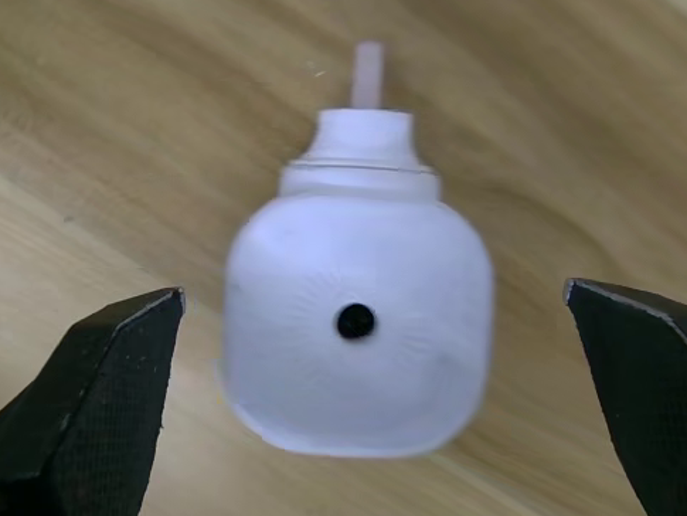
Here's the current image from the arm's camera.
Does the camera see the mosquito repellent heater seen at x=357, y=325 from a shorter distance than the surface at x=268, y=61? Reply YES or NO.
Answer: YES.
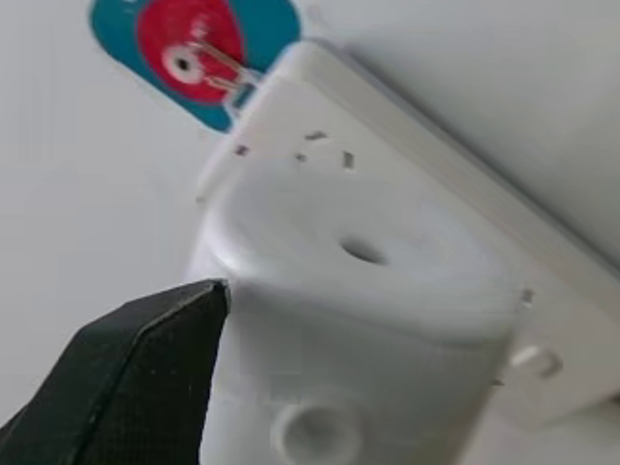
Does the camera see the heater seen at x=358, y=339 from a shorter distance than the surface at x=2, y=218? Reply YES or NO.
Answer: YES.
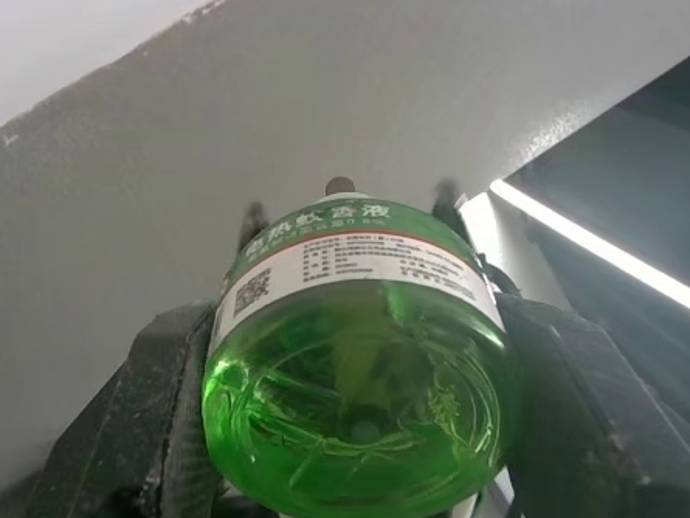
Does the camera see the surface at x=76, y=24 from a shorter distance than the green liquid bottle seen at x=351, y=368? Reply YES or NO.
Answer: NO.
